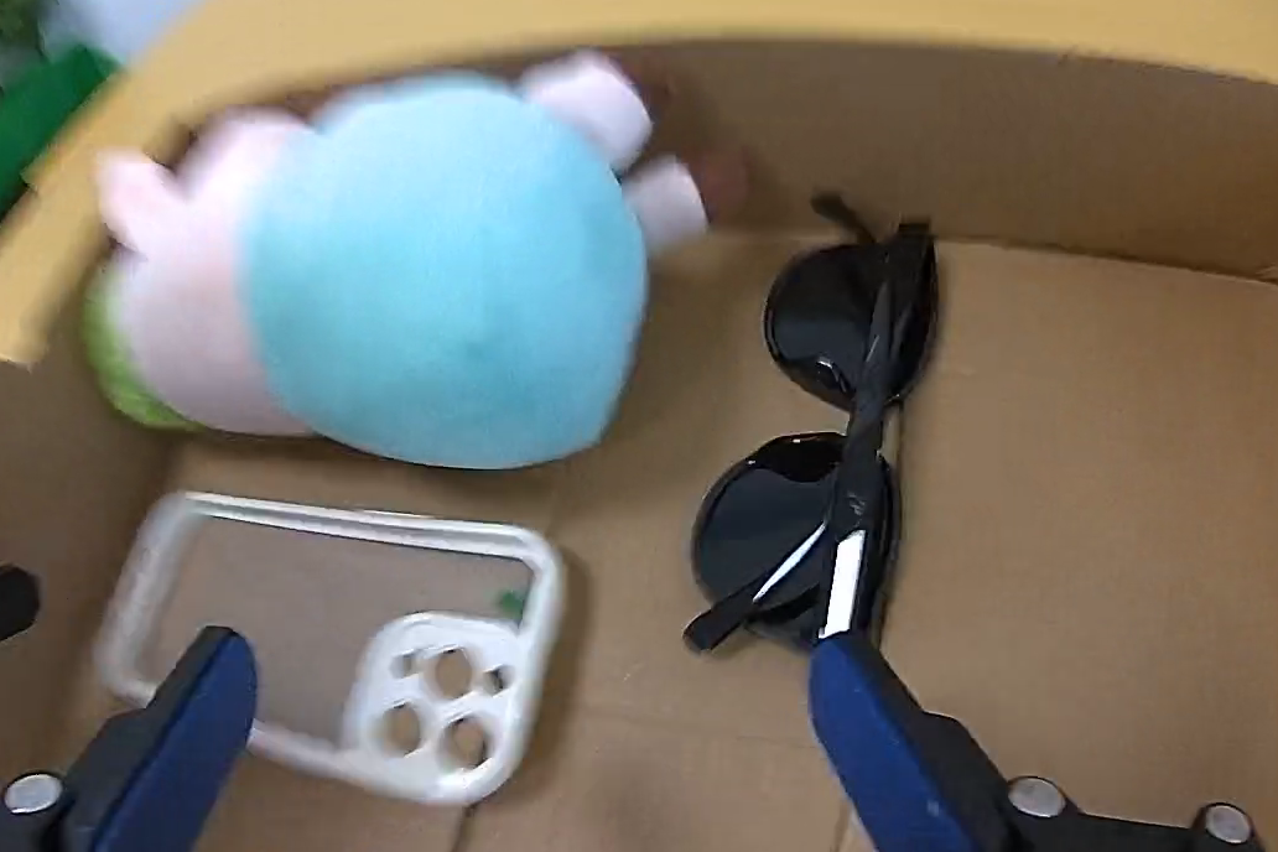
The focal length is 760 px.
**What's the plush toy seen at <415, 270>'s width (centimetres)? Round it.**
Close to 10 centimetres.

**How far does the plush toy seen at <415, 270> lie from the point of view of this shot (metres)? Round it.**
The camera is 0.16 metres from the plush toy seen at <415, 270>.

